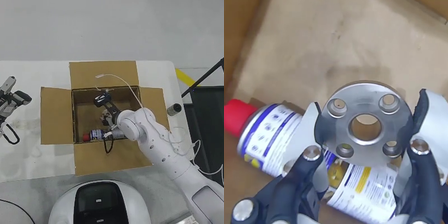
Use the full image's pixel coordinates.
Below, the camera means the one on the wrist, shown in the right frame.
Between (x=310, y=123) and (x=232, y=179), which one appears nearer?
(x=310, y=123)

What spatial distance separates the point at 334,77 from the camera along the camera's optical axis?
21.0cm

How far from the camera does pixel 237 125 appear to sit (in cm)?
19.0

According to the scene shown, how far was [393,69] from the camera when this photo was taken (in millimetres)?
196

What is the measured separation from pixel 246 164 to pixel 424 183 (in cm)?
18.0

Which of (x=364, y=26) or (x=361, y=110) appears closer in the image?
(x=361, y=110)

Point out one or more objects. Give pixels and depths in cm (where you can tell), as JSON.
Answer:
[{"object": "metal disc", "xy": [365, 129]}, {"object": "box floor", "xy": [356, 34], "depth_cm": 19.3}]

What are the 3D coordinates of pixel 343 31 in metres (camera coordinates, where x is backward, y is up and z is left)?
(-0.194, 0.084, -0.006)

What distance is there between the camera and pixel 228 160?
0.627 feet

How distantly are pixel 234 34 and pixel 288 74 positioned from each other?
63 mm

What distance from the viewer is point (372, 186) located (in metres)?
0.172

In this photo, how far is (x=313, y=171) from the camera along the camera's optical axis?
8.8 centimetres

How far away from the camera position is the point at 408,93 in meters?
0.200

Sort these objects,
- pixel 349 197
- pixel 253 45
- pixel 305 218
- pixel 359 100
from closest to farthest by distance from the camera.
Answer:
1. pixel 305 218
2. pixel 359 100
3. pixel 349 197
4. pixel 253 45

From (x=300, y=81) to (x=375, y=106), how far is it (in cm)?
13.3

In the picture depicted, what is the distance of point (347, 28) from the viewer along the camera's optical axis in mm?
192

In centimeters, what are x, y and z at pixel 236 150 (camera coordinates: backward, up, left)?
(-20.7, -4.0, 10.4)

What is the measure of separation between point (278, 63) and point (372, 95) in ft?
0.487
